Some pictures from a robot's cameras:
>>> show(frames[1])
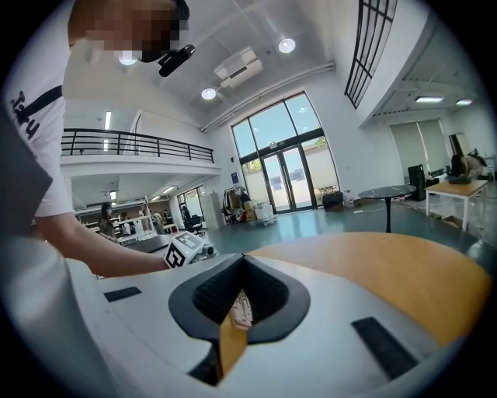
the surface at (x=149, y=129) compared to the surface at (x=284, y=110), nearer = surface at (x=149, y=129)
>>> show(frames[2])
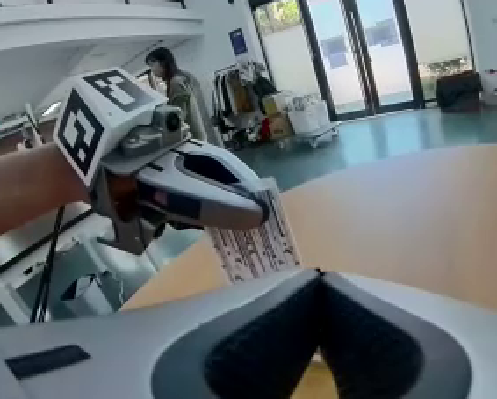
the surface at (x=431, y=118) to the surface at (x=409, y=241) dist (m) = 3.5
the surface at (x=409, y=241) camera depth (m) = 0.3
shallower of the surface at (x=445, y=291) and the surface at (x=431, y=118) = surface at (x=445, y=291)
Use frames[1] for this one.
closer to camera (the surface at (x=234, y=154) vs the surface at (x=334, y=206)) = surface at (x=334, y=206)
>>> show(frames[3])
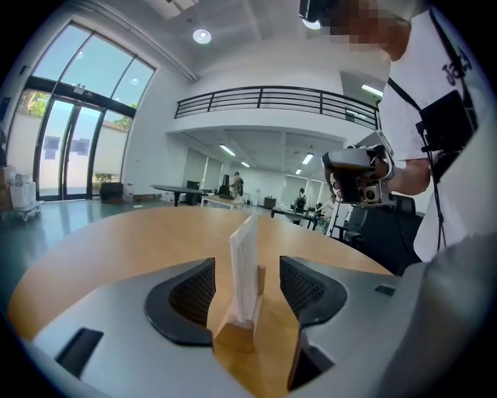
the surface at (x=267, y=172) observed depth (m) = 5.3
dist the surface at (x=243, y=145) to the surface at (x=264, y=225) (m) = 4.5
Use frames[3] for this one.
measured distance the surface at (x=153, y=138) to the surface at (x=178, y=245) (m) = 4.4
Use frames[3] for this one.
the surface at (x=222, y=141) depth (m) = 4.2
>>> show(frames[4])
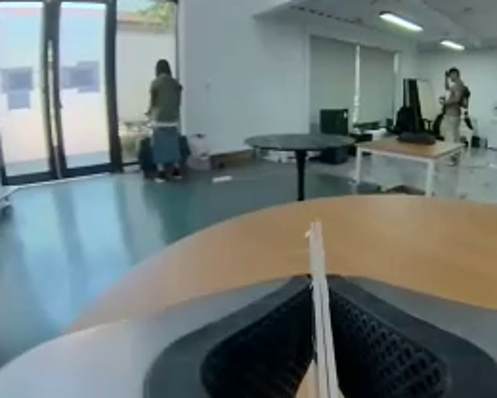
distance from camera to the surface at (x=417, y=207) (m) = 0.6
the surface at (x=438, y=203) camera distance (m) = 0.6
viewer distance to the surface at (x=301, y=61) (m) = 4.6
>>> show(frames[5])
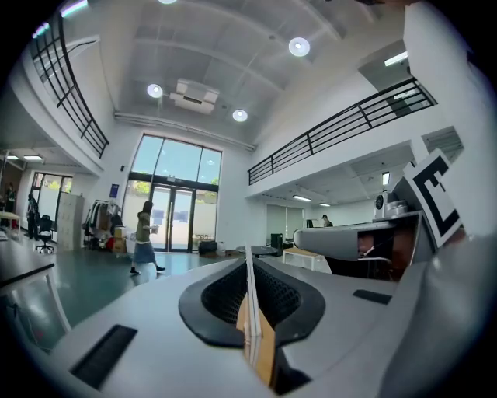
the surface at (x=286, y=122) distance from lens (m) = 3.5
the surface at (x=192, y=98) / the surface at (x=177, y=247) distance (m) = 4.8
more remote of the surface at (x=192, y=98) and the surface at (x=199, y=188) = surface at (x=199, y=188)
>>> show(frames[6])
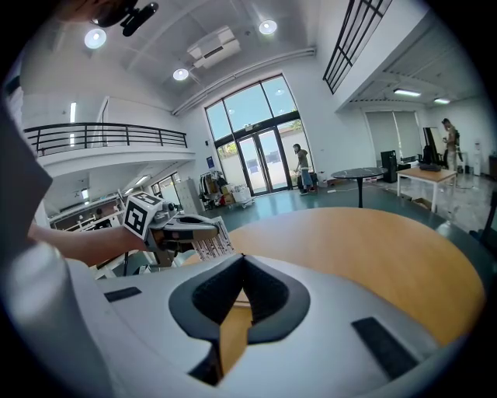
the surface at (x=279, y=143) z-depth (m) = 3.9
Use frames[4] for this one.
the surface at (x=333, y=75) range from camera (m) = 5.2
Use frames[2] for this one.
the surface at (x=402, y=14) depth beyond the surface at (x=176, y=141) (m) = 2.5
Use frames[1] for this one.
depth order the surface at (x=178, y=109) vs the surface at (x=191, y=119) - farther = surface at (x=191, y=119)
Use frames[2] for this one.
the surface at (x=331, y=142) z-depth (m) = 3.5
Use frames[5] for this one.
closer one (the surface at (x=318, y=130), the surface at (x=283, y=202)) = surface at (x=318, y=130)
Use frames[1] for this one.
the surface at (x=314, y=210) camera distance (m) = 3.6
